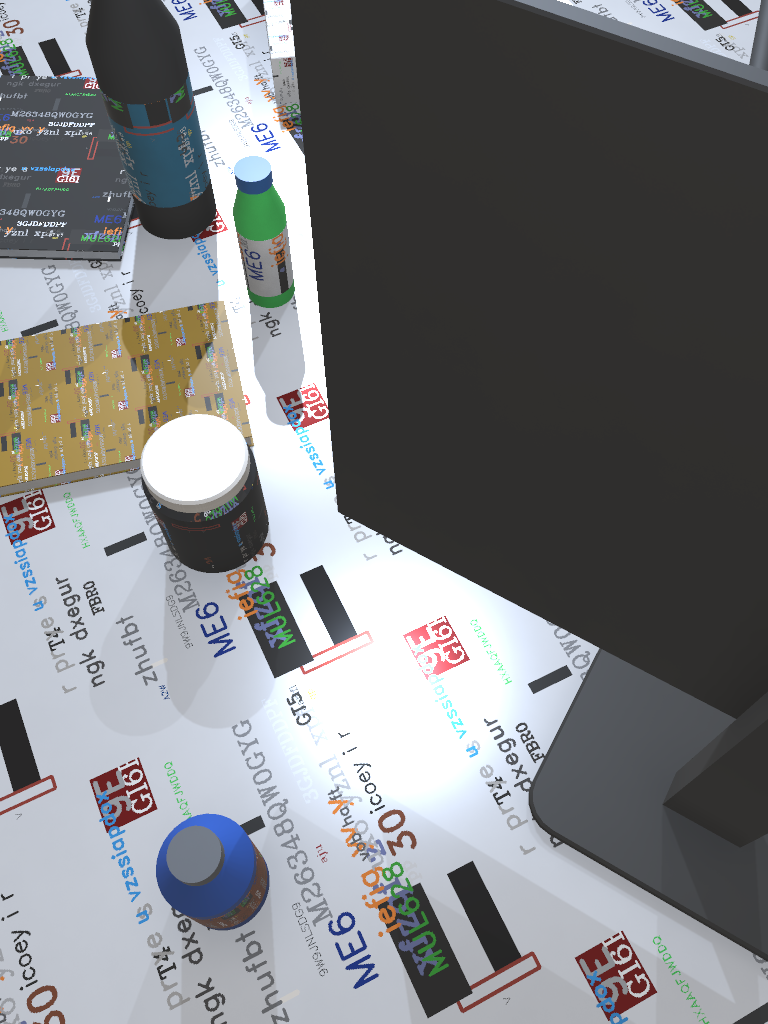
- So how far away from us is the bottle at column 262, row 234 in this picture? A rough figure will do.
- 31 inches.
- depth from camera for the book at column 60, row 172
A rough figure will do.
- 36 inches.
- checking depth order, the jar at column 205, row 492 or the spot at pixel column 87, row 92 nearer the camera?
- The jar at column 205, row 492.
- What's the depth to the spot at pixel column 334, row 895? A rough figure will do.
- 24 inches.
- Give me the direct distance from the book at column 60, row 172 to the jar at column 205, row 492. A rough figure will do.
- 19 inches.
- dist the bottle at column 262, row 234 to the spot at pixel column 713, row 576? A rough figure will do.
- 20 inches.
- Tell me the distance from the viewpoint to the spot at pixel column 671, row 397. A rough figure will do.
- 14 inches.
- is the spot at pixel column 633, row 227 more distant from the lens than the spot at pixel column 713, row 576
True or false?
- False.
